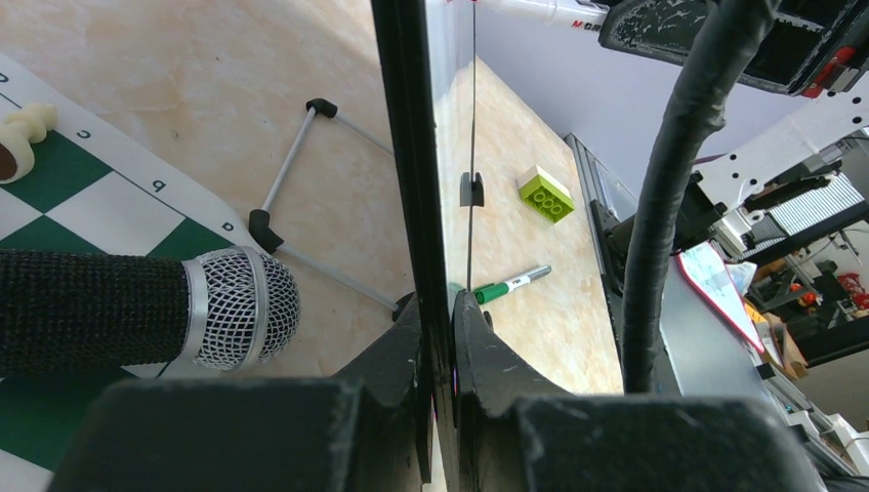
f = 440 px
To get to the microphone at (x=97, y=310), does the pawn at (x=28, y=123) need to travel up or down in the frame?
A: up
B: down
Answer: B
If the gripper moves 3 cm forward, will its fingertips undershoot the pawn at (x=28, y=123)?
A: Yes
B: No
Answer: A
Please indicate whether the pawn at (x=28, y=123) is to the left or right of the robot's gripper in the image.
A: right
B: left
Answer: B
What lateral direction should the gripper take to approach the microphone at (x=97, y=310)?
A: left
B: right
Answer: A
